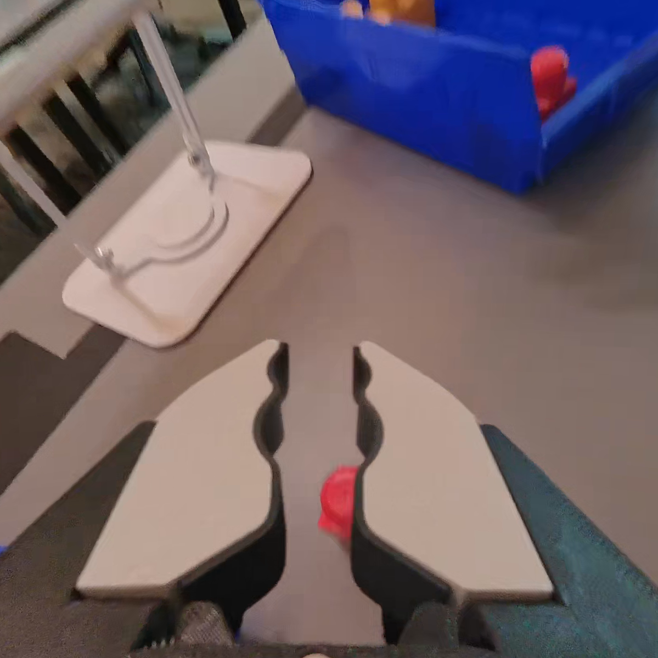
depth from camera for the spot at (326, 296)
[cm] Roughly is fine. Leave out the unit. 33
Please compare the spot at (127, 292) and the spot at (141, 52) and say which is nearer to the camera. spot at (127, 292)
depth of the spot at (152, 350)
[cm] Roughly is fine. Leave out the unit. 35
